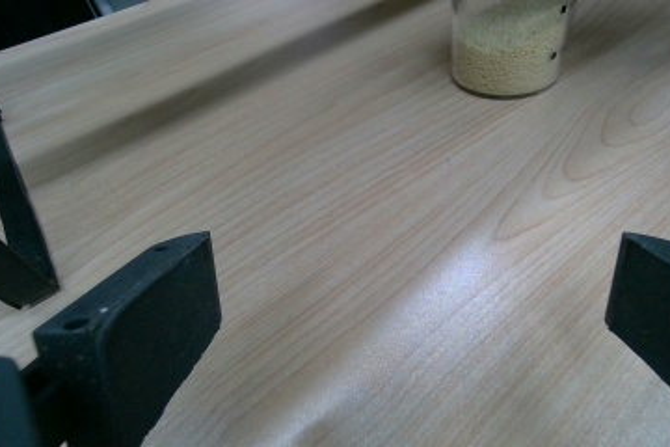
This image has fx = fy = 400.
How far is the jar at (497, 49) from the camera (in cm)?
19.6
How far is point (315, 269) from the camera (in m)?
0.150
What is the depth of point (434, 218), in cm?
15.9
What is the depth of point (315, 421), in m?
0.113
